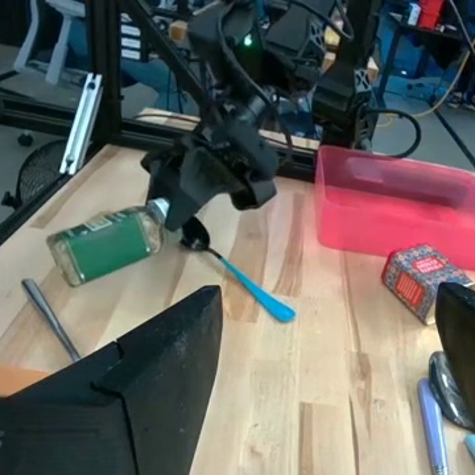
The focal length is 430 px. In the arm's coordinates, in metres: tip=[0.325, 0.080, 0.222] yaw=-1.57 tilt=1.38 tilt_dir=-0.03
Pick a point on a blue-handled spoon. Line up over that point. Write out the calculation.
Blue-handled spoon: at (197, 236)
Spot straight below the gripper: below the picture
Error right in the picture ≈ -0.099 m
Error up in the picture ≈ 0.331 m
Picture right, in the arm's axes = (cos(yaw), sin(yaw)) = (cos(-1.57), sin(-1.57)) = (0.001, -1.000)
Picture up, in the arm's axes = (-sin(yaw), cos(yaw)) = (1.000, 0.001)
Move = error right * picture right + error up * picture up = -0.099 * (0.001, -1.000) + 0.331 * (1.000, 0.001) = (0.331, 0.099) m
Goal = tip + move = (0.325, 0.080) + (0.331, 0.099) = (0.656, 0.179) m
Distance to move = sqrt(0.331^2 + 0.099^2) = 0.345 m
Lined up before the move (within 0.02 m)? 0.345 >= 0.02, so no
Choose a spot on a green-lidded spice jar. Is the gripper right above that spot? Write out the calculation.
Green-lidded spice jar: at (99, 246)
Spot straight below the gripper: below the picture
Error right in the picture ≈ -0.169 m
Error up in the picture ≈ 0.238 m
Picture right, in the arm's axes = (cos(yaw), sin(yaw)) = (cos(-1.57), sin(-1.57)) = (0.001, -1.000)
Picture up, in the arm's axes = (-sin(yaw), cos(yaw)) = (1.000, 0.001)
Move = error right * picture right + error up * picture up = -0.169 * (0.001, -1.000) + 0.238 * (1.000, 0.001) = (0.238, 0.169) m
Goal = tip + move = (0.325, 0.080) + (0.238, 0.169) = (0.563, 0.249) m
Distance to move = sqrt(0.238^2 + 0.169^2) = 0.292 m
Lined up (within 0.02 m)? 0.292 >= 0.02, so no
